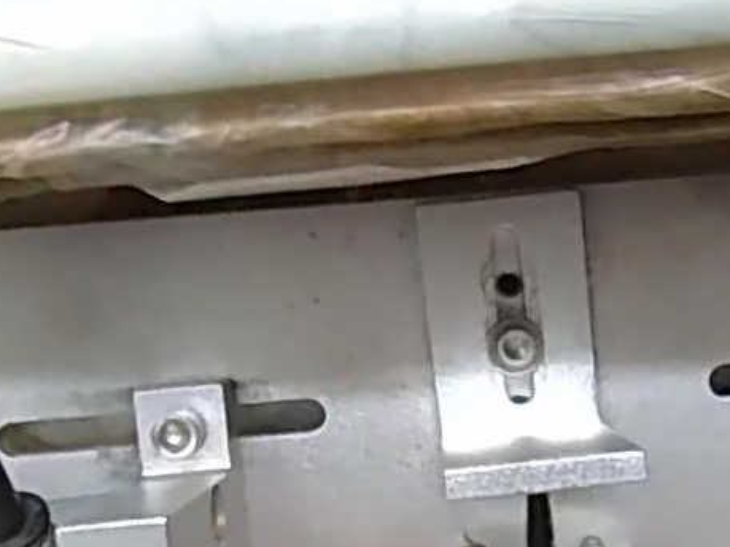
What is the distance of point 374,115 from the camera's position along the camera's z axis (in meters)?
0.172

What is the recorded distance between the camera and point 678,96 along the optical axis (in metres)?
0.167

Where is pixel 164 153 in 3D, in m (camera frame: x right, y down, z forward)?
(-0.031, -0.019, 0.178)

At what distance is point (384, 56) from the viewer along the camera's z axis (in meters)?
0.165

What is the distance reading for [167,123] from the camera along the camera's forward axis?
0.177 metres

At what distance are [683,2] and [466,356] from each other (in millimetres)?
105

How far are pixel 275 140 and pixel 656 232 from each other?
10.8 centimetres

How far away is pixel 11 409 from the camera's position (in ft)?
0.839

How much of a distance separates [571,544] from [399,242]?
82mm

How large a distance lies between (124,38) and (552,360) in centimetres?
12.1

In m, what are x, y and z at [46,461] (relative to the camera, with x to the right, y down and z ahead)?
(-0.073, 0.045, 0.252)

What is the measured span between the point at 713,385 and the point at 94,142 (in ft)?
0.488

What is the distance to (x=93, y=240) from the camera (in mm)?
258

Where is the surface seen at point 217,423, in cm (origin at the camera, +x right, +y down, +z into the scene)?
(-3.2, 3.4, 24.0)

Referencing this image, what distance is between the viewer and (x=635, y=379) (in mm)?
244

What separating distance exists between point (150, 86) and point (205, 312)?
3.81 inches

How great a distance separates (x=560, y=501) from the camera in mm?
246

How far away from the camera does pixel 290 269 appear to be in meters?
0.252
